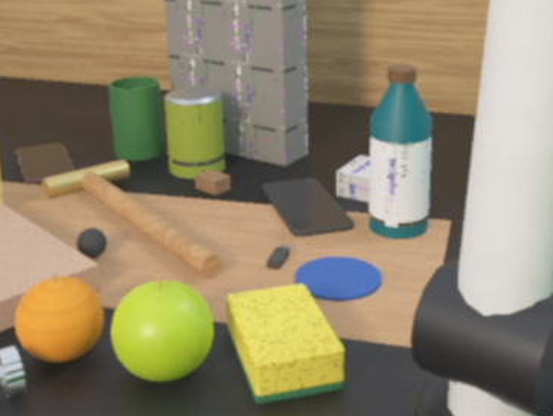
(1) Is the distance from the camera to the coaster at 338,278 smaller than the distance from the camera to the sponge at 284,343? Yes or no?
Solution: no
(2) Compute the depth of the surface at 270,278 in camera coordinates. In millimetres, please. Tell me briefly.
Solution: It's 842 millimeters away.
(3) Estimate depth: the can at 194,131. In millimetres, please. Tell me briefly.
Solution: 1062 millimeters from the camera.
(4) What's the depth to the surface at 122,81? In millimetres, please. Tell me briefly.
Solution: Somewhere near 1187 millimeters.
